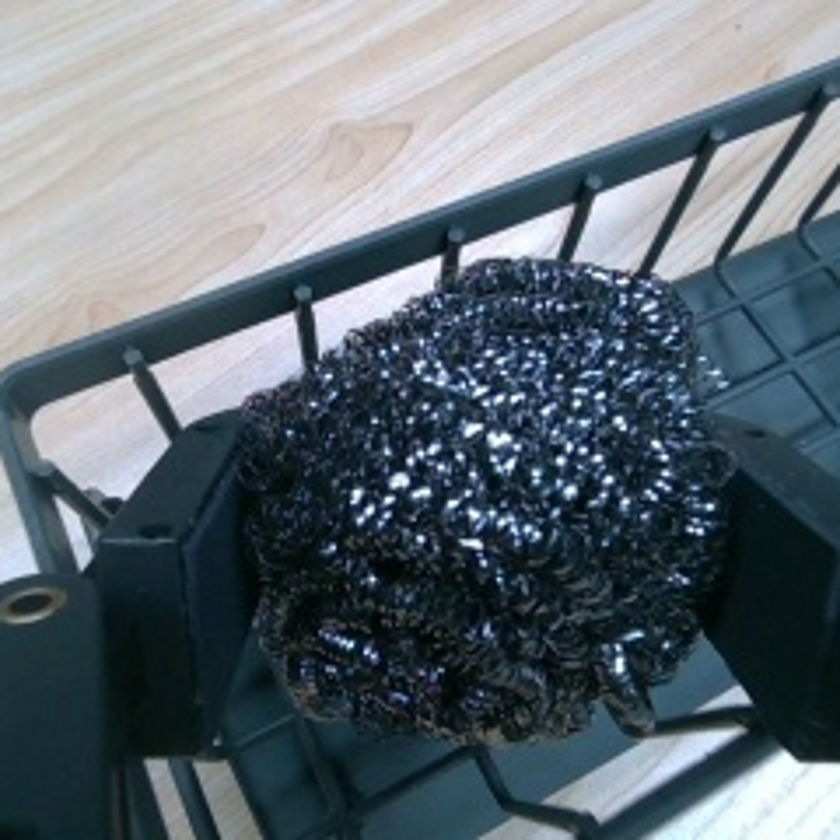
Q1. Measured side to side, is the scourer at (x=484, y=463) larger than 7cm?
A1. nope

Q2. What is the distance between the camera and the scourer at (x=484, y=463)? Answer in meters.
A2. 0.074

